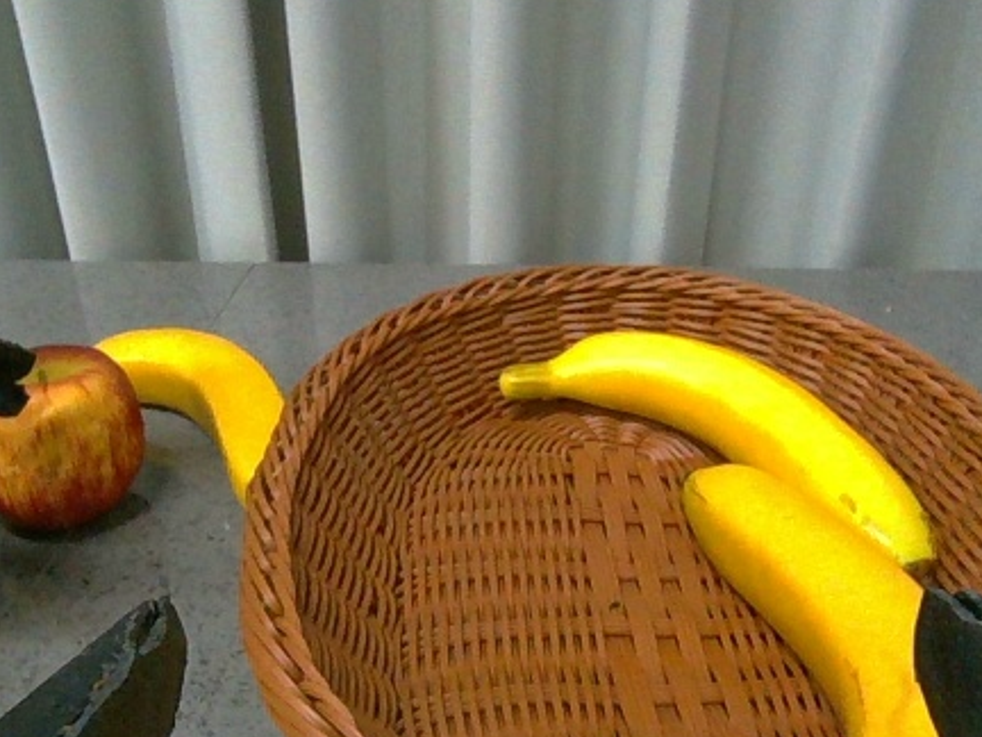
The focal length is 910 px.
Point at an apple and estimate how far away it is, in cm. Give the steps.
Location: (55, 465)
Edges: (25, 403), (113, 503)
Size in the image = √((113 - 25)² + (503 - 403)²) = 133 px
Real size ≈ 5.3 cm
Depth = focal length × real size / size in the image = 910 × 5.3 / 133 = 36.3 cm
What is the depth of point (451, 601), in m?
0.32
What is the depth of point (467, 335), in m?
0.42
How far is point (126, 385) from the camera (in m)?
0.38
